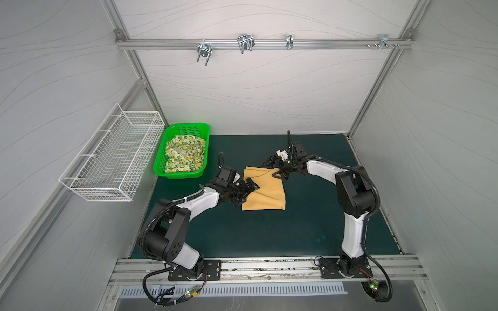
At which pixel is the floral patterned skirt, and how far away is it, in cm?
(183, 153), 108.7 cm
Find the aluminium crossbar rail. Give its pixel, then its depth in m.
(121, 44), 0.791 m
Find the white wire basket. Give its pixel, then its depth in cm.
(110, 167), 69.4 cm
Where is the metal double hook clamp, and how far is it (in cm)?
(244, 42), 78.9 cm
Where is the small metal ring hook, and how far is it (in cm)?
(290, 43), 79.7 cm
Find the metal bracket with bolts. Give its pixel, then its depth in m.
(383, 42), 0.787 m
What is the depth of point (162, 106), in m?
1.096
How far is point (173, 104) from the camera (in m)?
1.083
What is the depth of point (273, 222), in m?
0.889
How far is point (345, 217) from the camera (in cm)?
60.7
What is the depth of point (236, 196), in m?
0.789
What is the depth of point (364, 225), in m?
0.588
